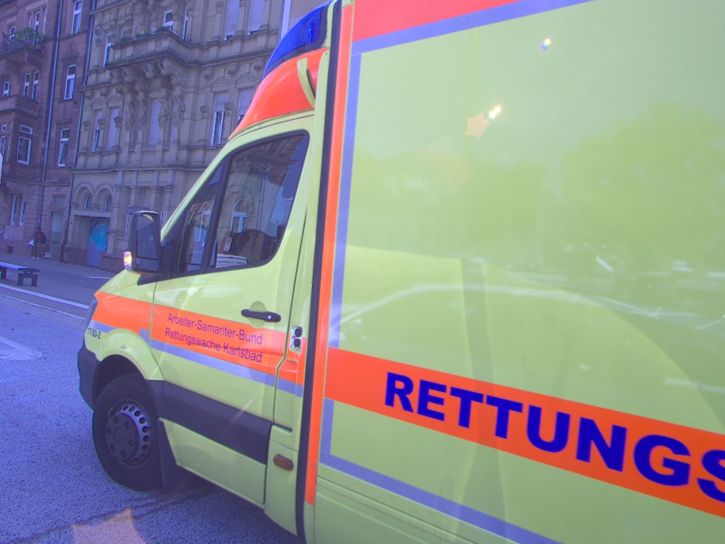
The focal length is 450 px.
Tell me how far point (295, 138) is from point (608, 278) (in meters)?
1.45

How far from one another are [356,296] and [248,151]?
105 centimetres

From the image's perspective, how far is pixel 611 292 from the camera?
1.34 metres

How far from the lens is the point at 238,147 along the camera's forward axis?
7.71 feet

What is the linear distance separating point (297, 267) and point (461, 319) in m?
0.81

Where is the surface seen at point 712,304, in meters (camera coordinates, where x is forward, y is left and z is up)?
(1.22, -0.92, -0.08)

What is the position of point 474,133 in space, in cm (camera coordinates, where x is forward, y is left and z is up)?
(156, -38, 46)

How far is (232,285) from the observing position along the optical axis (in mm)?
2213

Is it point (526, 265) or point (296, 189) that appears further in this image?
point (296, 189)

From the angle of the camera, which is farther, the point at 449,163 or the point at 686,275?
the point at 449,163

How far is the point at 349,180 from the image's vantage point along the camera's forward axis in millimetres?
1662

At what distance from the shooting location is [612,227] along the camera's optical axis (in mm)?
1370

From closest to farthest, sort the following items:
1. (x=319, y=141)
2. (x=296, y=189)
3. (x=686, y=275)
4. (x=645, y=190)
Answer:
(x=686, y=275)
(x=645, y=190)
(x=319, y=141)
(x=296, y=189)

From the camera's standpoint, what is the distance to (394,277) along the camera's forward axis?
171 centimetres

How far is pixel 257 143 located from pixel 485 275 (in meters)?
1.41

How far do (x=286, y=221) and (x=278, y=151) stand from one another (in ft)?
1.01

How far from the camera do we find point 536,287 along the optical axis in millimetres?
1229

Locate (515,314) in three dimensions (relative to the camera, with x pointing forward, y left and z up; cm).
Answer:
(146, -49, -13)

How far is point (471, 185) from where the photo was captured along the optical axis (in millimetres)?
1351

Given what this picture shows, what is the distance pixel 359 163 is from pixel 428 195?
1.04 ft

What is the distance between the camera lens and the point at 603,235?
1.16 metres

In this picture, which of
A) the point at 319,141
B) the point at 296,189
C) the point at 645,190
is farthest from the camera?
the point at 296,189

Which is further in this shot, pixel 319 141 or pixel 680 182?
pixel 319 141
